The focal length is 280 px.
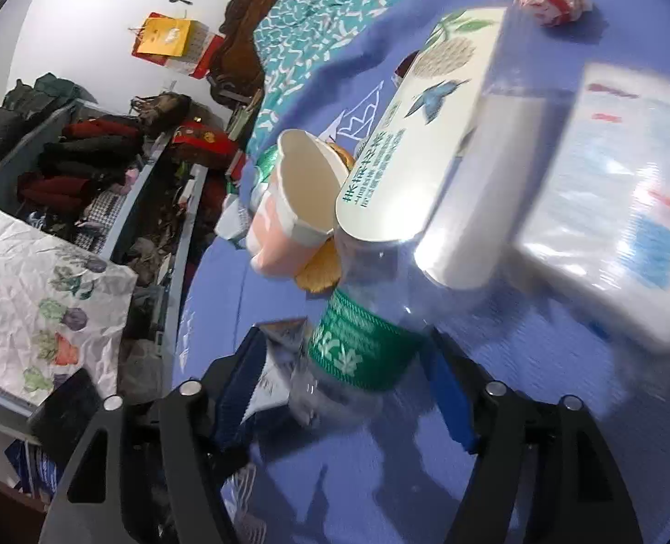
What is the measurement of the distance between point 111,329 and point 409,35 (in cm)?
105.1

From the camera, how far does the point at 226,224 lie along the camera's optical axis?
0.693ft

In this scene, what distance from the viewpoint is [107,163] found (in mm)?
1164

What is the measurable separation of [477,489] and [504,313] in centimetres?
7.7

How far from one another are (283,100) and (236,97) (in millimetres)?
1623

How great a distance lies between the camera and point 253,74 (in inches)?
62.57

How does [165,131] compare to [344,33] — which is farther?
[165,131]

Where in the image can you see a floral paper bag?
[37, 300]

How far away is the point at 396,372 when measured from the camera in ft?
0.335

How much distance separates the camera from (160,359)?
2.780 feet

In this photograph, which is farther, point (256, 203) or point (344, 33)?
point (344, 33)

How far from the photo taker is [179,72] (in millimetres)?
1450

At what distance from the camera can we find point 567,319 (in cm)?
7.7

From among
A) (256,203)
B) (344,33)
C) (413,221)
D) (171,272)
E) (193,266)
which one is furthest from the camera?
(193,266)

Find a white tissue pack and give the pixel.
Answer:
(618, 208)

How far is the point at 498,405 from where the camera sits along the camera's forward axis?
0.205ft

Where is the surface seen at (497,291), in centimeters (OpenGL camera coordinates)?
(6.8, -0.9, -10.5)

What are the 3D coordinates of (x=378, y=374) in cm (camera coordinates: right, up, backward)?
(1.6, -3.8, -9.9)

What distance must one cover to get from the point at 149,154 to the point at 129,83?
74.7 centimetres

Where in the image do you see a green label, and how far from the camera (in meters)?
(364, 351), 0.096 meters
